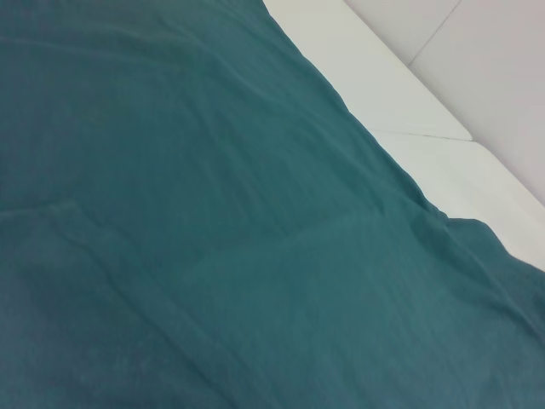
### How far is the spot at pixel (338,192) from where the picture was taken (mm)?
485 mm.

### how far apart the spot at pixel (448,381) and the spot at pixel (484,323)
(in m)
0.106 m.

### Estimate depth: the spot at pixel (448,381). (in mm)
377 mm.

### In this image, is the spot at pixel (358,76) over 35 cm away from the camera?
Yep.

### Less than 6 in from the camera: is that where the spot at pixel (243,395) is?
Nope.

